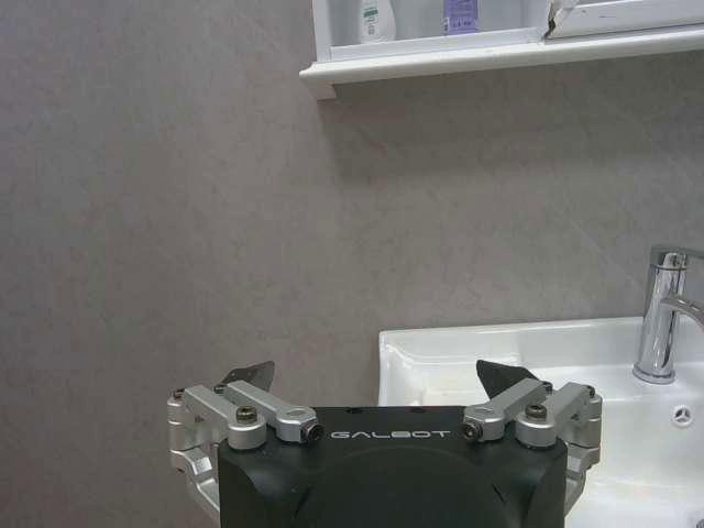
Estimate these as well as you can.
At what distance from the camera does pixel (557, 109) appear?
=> 62.3cm
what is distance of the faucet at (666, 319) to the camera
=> 58.7cm
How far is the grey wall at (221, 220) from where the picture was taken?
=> 68.8cm
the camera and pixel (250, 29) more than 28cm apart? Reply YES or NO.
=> YES
